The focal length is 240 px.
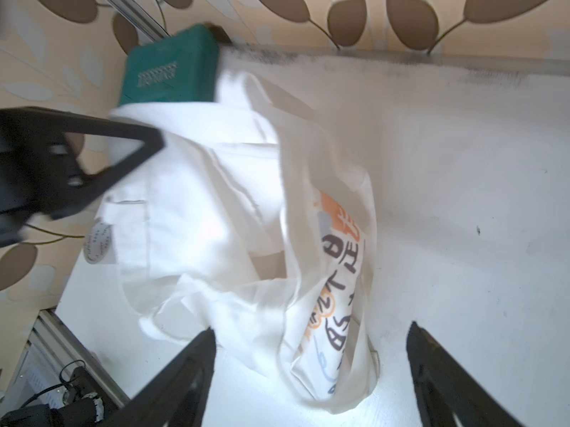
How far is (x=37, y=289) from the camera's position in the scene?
652 mm

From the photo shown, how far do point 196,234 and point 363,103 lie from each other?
327mm

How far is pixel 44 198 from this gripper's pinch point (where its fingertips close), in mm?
193

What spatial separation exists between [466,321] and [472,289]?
37 mm

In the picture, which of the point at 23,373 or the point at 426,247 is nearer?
the point at 426,247

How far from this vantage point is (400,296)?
0.31 m

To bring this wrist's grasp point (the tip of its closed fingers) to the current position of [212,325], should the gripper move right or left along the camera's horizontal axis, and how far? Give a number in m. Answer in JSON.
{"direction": "left", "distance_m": 0.066}

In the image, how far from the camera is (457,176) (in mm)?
305

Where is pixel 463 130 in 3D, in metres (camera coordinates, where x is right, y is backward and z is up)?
(0.250, -0.311, 0.108)

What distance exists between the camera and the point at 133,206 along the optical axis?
0.22 metres

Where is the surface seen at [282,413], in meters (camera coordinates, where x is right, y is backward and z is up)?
(-0.001, -0.356, -0.273)

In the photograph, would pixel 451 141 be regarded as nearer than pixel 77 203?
No

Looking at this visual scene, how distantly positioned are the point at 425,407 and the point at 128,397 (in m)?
0.60

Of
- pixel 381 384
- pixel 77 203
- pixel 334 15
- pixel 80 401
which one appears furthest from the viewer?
pixel 80 401

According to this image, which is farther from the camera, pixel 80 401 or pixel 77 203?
pixel 80 401

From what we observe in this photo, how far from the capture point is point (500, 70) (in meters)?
0.30

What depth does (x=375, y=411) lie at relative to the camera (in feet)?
0.99

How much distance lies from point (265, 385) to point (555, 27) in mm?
607

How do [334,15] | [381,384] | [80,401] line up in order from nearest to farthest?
[381,384], [334,15], [80,401]

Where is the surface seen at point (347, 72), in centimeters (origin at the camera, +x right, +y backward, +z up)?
(11.1, -40.6, 23.0)

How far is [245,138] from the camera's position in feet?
0.57

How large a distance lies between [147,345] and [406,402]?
462mm

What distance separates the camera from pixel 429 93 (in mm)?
340

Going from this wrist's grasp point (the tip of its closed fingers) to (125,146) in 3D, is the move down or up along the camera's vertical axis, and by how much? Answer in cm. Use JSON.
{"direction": "up", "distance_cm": 9.8}

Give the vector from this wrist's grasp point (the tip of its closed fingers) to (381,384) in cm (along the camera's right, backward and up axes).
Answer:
(11.7, -21.0, -15.9)

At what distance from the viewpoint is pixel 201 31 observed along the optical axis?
507 millimetres

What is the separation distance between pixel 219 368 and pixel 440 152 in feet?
1.54
